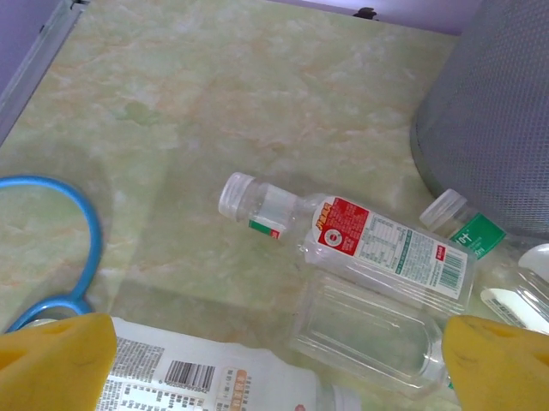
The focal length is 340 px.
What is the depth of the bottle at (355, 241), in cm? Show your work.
Physical span ≈ 20.2 cm
Edges: (224, 187), (470, 290)
Span in the image = √((470 - 224)² + (290 - 187)²) = 267 px
Depth = focal length × physical span / span in the image = 340 × 20.2 / 267 = 25.7 cm
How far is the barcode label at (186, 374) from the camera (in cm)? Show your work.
Physical span ≈ 2.7 cm
Edges: (168, 371), (211, 380)
Span in the image = √((211 - 168)² + (380 - 371)²) = 44 px
Depth = focal length × physical span / span in the image = 340 × 2.7 / 44 = 20.9 cm
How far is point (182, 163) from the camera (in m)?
0.34
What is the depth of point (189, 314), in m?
0.28
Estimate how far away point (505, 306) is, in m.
0.27
